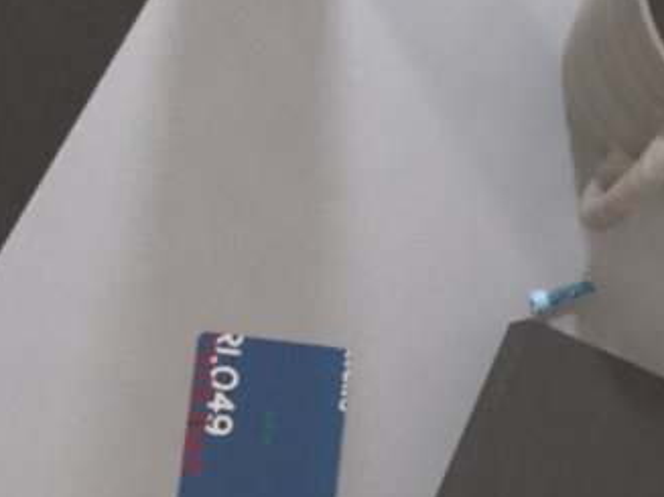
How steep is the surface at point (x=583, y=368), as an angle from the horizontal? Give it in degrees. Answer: 0
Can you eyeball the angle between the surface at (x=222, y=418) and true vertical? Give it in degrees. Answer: 90
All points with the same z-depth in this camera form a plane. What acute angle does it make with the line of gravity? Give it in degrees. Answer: 83
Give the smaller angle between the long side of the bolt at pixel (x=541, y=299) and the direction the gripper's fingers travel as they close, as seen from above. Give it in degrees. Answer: 17
